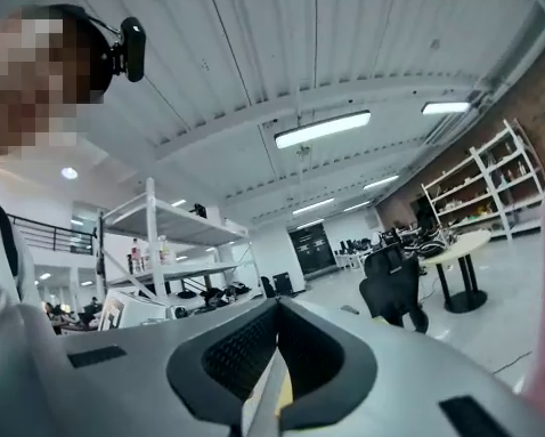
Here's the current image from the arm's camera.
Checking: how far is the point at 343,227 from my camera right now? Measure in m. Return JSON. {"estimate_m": 4.764}
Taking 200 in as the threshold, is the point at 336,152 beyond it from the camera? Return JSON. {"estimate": false}
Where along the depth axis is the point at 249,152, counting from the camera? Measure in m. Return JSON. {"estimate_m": 2.445}
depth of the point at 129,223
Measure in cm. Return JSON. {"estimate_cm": 115.4}
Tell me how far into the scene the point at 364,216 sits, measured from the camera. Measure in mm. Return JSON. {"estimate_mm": 4753}
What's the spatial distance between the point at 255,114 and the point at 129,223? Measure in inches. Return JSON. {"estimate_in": 61.9}
